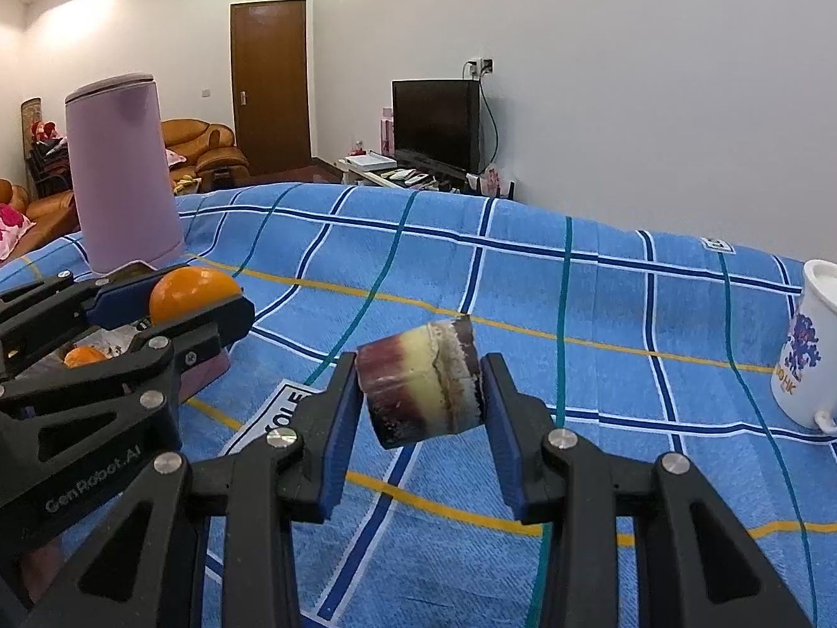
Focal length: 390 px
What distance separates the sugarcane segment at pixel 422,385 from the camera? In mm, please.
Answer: 103 mm
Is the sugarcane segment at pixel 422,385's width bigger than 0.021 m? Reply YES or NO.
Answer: YES
